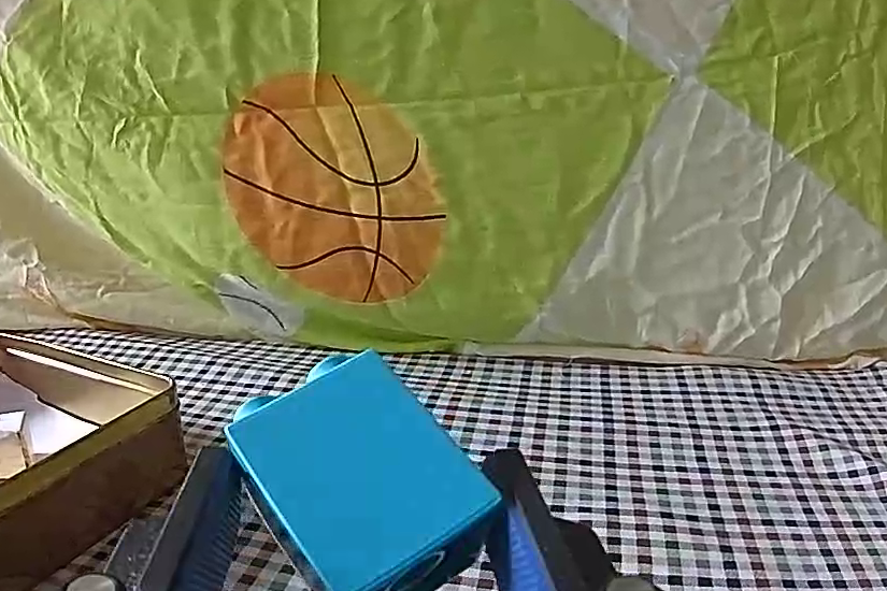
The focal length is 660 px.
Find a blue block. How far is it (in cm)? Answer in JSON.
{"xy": [369, 496], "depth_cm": 10.0}
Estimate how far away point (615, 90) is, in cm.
39.3
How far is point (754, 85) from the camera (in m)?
0.372
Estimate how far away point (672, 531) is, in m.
0.269
